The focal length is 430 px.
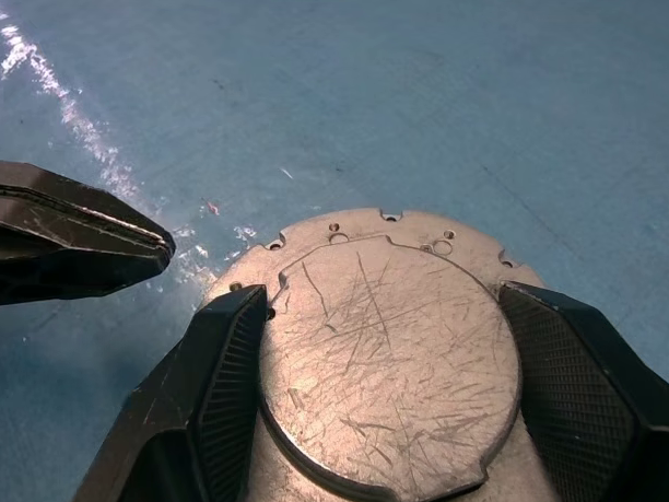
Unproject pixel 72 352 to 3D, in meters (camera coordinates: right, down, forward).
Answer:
(-0.092, 0.036, 0.151)

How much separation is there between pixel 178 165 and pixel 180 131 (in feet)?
0.09

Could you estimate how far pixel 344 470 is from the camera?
0.248 feet

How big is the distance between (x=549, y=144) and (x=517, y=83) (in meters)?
0.05

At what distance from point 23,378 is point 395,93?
203 mm

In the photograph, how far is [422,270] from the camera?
0.10m

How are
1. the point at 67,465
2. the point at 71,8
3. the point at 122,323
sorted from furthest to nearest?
1. the point at 71,8
2. the point at 122,323
3. the point at 67,465

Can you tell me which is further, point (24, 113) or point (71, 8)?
point (71, 8)

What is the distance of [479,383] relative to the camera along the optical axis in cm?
8.5

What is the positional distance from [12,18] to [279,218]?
30.4 cm

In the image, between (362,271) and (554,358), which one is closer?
(554,358)

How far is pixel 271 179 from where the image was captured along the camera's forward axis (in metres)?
0.20

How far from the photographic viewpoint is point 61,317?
160mm

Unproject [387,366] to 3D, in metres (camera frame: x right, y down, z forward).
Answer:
(0.011, 0.024, 0.088)

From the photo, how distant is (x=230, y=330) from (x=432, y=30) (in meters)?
0.24

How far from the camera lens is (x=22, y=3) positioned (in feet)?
1.09

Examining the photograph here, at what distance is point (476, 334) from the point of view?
0.09 metres

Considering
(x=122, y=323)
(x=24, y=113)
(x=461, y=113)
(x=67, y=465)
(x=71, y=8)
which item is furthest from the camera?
(x=71, y=8)

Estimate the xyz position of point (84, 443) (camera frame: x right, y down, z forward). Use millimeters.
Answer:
(-78, 60, 133)

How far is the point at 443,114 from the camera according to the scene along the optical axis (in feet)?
0.69

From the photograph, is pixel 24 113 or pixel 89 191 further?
pixel 24 113

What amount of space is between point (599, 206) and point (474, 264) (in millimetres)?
94

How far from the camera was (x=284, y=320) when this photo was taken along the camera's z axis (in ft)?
0.32
